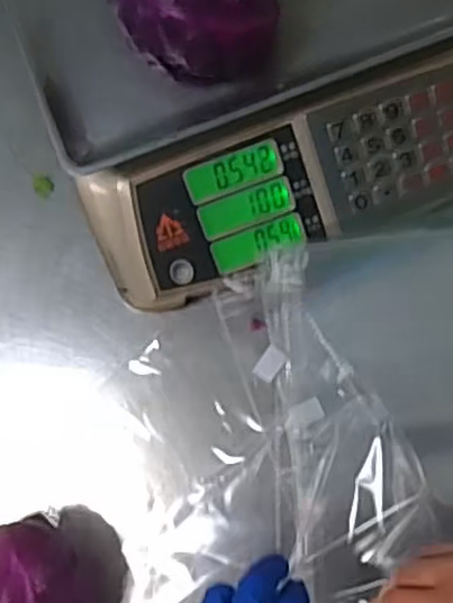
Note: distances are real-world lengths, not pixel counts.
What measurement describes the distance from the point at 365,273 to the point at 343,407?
0.105 m

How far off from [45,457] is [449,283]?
0.346 metres

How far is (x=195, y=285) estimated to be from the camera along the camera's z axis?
590 mm

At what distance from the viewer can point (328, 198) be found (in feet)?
1.892

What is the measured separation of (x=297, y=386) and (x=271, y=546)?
0.120 metres

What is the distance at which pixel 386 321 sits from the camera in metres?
0.593

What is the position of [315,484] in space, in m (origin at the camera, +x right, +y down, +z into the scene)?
(0.068, 0.139, 0.586)

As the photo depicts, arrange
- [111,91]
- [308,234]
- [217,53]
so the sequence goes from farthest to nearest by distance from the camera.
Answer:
[308,234]
[111,91]
[217,53]

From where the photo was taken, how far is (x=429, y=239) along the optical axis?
1.938 ft

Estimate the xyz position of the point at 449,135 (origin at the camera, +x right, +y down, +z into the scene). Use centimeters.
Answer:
(17.0, -12.7, 57.0)

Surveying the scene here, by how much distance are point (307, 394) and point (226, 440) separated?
0.073 meters

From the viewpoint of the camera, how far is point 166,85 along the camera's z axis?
528 mm

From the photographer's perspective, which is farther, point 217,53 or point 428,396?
point 428,396

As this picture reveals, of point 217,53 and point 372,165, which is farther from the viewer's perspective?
point 372,165

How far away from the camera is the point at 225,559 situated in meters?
0.588

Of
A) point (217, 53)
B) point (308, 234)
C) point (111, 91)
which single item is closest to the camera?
point (217, 53)

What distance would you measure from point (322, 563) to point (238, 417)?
0.124 metres

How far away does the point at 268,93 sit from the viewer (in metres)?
0.538

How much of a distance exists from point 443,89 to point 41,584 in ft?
1.459

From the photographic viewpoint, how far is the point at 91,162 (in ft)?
1.736

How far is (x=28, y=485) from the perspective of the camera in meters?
0.615

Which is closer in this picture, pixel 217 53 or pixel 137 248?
pixel 217 53

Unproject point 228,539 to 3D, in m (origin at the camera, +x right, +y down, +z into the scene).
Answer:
(0.002, 0.180, 0.590)
